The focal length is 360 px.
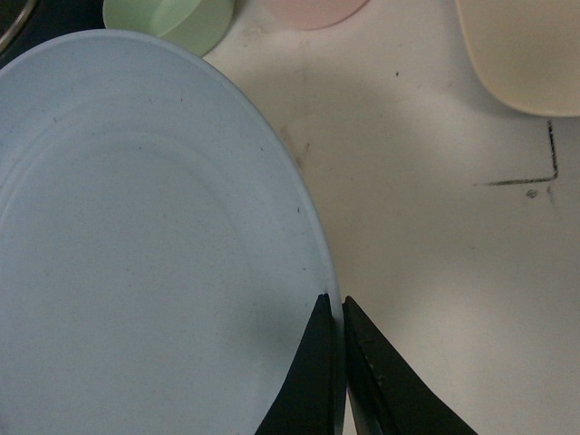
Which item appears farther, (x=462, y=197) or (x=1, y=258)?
(x=462, y=197)

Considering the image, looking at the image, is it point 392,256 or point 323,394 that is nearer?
point 323,394

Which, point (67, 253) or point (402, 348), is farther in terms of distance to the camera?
point (402, 348)

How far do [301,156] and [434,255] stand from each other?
0.110 meters

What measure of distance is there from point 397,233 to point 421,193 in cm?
2.8

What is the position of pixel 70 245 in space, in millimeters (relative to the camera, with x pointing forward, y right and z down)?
(158, -97, 10)

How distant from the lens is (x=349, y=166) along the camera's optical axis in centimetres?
23.8

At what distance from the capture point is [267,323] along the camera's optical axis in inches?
4.71

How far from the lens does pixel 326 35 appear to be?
0.271 m

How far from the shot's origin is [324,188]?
0.792ft

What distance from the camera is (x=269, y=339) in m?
0.119

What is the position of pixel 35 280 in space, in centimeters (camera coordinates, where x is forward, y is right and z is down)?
(16.5, -11.7, 2.7)

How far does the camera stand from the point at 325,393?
0.214ft

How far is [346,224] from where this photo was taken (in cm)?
22.9

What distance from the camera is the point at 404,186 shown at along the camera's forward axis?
22.0 centimetres

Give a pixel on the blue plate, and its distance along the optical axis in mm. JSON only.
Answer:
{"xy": [146, 246], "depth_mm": 141}

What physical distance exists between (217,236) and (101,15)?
30.0cm

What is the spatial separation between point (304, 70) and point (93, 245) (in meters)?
0.196
